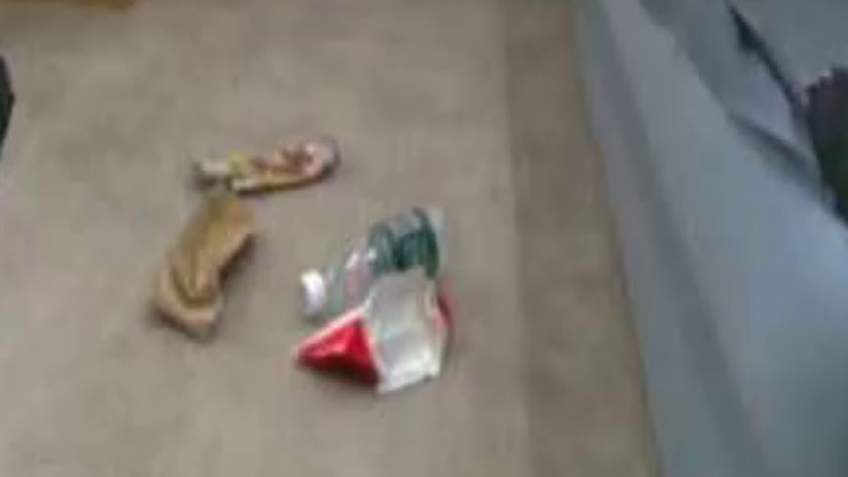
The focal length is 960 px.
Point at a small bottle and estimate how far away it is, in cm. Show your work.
Pixel: (411, 242)
Opposite edges: (301, 291), (445, 234)
Apparent size = √((445 − 301)² + (291 − 234)²) = 155 px
True size ≈ 16.1 cm
Distance from the camera = focal length × true size / apparent size = 960 × 16.1 / 155 = 99.7 cm
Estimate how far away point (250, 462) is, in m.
0.826
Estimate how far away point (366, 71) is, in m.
1.553
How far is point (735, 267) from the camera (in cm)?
56.5
